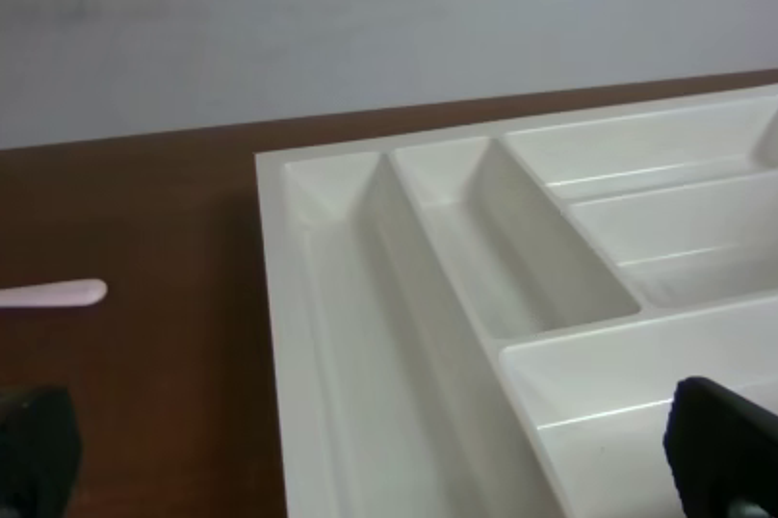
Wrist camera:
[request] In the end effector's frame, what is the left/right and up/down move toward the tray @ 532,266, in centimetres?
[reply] 9 to the right / 14 down
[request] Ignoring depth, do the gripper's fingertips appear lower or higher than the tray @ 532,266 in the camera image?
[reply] lower
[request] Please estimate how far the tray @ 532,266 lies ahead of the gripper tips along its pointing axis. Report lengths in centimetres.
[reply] 25
